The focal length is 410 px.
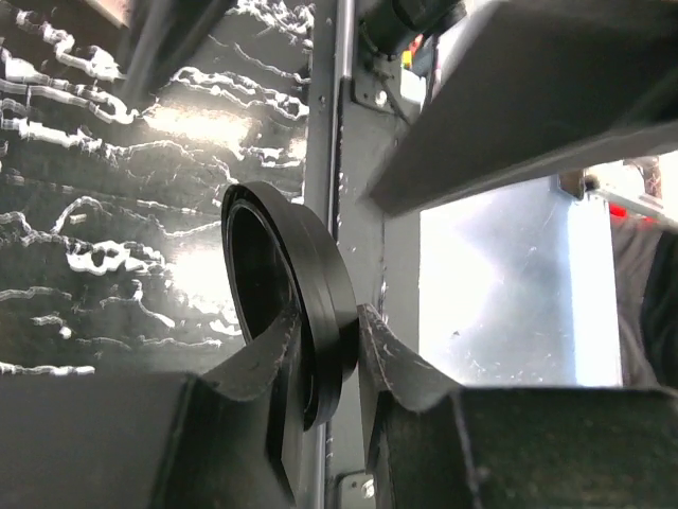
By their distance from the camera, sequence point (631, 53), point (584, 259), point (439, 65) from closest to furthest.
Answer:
1. point (631, 53)
2. point (439, 65)
3. point (584, 259)

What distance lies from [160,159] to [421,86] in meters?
0.36

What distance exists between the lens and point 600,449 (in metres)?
0.03

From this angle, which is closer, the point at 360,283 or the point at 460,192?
the point at 460,192

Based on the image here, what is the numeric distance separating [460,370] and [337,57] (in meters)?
0.41

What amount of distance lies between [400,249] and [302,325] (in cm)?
39.0

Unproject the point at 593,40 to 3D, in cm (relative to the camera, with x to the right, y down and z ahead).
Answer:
(5.6, -4.8, 9.1)

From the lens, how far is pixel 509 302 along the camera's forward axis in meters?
0.59

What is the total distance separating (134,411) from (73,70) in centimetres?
41.1

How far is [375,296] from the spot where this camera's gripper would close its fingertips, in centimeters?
32.4

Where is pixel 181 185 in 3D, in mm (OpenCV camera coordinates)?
(-146, -67, 378)

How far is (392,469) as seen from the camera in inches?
2.48

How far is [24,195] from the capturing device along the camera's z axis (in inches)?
12.41

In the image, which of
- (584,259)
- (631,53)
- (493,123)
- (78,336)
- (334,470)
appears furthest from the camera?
(584,259)

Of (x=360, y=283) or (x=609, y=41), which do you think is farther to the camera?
(x=360, y=283)

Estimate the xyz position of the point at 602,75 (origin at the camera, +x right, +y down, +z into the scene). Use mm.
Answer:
(57, -39, 88)

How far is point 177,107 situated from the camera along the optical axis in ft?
1.26

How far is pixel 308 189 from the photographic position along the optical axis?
0.45 metres

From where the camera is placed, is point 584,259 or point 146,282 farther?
point 584,259

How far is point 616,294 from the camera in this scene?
0.74 m

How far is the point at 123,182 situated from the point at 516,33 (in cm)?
33.9

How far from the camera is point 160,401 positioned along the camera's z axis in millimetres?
33

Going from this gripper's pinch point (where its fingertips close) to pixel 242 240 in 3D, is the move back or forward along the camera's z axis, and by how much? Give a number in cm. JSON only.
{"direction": "forward", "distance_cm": 2.4}

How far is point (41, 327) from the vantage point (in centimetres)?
31.0

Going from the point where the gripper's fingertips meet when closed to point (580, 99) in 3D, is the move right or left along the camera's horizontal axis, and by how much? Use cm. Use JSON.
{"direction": "right", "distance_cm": 5.5}

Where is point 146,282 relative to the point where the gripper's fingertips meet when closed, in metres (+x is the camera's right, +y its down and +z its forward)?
(-0.164, 0.001, 0.203)

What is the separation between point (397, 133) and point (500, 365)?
33.9cm
